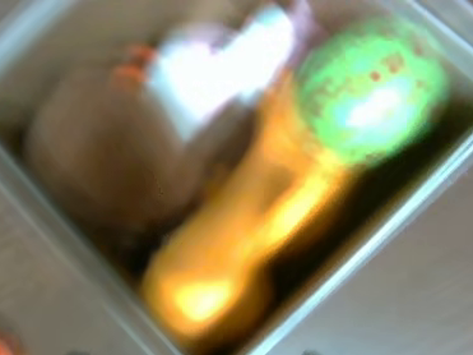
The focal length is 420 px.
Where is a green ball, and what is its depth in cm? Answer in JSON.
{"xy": [370, 78], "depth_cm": 17.4}
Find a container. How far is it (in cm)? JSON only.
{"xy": [52, 31], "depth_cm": 21.4}
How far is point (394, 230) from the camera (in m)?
0.258
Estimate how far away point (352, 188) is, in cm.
21.4
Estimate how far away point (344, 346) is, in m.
0.256
